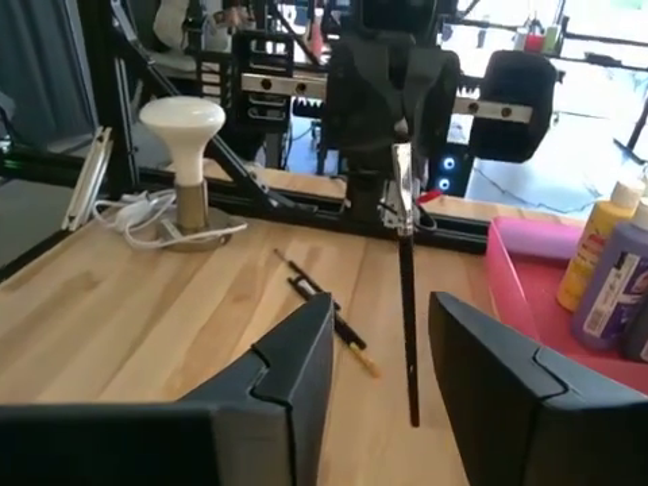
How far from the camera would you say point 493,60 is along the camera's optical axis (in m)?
0.247

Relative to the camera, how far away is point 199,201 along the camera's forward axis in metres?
0.570

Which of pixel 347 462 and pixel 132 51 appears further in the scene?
pixel 132 51

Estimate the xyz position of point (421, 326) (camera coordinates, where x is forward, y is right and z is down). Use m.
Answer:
(0.472, 0.107, 0.090)

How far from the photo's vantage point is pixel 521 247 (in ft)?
1.891

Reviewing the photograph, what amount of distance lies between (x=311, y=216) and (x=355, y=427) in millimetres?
334

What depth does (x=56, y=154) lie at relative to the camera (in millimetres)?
739

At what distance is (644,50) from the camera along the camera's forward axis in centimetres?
344.4

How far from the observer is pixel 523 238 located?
0.571 m

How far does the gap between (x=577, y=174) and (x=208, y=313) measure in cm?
349.2

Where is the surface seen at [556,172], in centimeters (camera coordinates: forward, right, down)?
(322.9, 177.4, -54.0)

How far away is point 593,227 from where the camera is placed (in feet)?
1.500

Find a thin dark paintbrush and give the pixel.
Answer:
(409, 324)

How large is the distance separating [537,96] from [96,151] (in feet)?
1.887

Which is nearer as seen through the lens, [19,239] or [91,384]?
[91,384]

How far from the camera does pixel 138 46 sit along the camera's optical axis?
57.2cm

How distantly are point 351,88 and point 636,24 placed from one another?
441.0 centimetres

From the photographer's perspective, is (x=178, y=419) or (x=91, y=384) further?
(x=91, y=384)
